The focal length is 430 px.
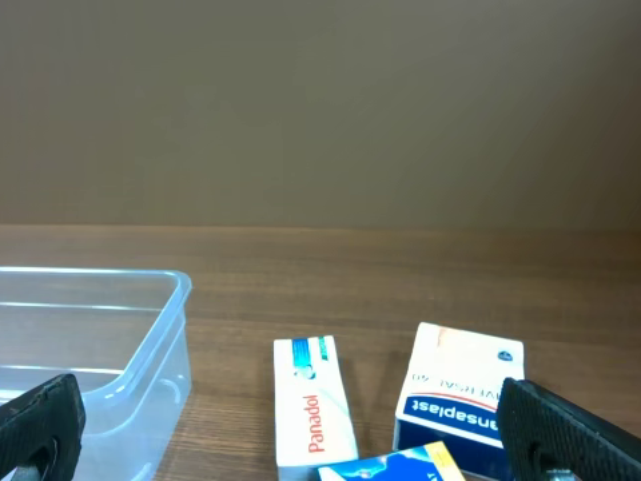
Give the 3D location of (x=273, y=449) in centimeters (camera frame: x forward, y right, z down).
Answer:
(30.0, -3.3, 14.6)

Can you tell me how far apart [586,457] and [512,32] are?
0.554m

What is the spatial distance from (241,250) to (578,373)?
1.300 feet

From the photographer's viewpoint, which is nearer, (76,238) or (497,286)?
(497,286)

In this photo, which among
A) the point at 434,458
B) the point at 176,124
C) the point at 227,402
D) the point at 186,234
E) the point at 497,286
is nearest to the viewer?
the point at 434,458

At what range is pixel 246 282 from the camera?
502mm

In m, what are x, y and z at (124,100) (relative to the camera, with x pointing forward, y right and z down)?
(0.571, -0.265, -0.188)

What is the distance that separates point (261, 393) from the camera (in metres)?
0.348

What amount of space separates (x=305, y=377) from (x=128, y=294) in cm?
14.9

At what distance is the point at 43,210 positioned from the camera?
25.69 inches

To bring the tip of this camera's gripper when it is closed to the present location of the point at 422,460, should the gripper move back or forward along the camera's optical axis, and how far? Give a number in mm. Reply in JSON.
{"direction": "forward", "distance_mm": 170}

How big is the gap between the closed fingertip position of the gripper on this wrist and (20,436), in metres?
0.052

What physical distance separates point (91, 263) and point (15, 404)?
533mm

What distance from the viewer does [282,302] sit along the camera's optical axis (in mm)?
467

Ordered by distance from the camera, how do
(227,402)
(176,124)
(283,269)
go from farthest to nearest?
(176,124) > (283,269) > (227,402)

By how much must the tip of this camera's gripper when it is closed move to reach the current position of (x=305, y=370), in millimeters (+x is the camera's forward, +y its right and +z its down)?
(247, -8, 68)

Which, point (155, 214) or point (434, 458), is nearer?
point (434, 458)

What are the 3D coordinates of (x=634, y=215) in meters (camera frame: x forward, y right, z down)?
(0.608, 0.430, -0.034)

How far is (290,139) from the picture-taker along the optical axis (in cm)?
58.5

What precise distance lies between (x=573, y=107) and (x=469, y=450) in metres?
0.460

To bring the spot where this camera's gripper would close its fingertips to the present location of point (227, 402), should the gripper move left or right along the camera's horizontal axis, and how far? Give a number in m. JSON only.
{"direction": "left", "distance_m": 0.069}

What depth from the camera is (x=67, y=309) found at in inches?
13.18

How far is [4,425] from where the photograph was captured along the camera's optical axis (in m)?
0.067

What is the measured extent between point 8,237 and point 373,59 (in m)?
0.584

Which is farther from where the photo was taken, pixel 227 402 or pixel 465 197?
pixel 465 197

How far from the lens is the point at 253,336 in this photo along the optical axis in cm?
41.4

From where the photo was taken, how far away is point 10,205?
65.1 cm
